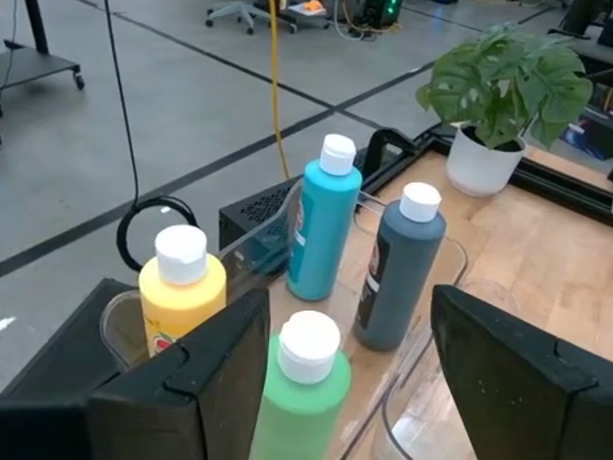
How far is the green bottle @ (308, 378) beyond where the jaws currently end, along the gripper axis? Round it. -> 7 centimeters
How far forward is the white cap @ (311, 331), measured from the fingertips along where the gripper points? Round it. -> 7 centimeters
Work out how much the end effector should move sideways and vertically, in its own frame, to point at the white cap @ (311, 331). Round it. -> 1 centimeter left / 6 centimeters down
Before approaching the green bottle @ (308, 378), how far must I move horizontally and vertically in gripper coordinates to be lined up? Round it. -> 1 centimeter left, then 8 centimeters down
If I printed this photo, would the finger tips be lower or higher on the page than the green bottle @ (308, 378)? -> higher
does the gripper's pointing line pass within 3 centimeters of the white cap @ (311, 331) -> no
